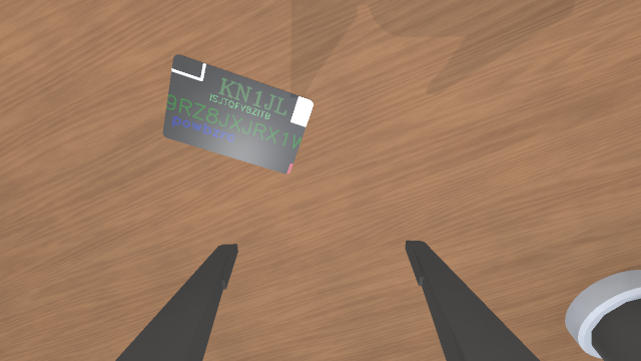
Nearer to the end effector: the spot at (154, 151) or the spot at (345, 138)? the spot at (345, 138)
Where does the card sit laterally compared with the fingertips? 2.1 in to the left
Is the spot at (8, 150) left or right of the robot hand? left
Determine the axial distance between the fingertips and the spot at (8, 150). 3.7 in
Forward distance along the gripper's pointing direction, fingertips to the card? 3.7 in
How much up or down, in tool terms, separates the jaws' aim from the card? 1.1 in up
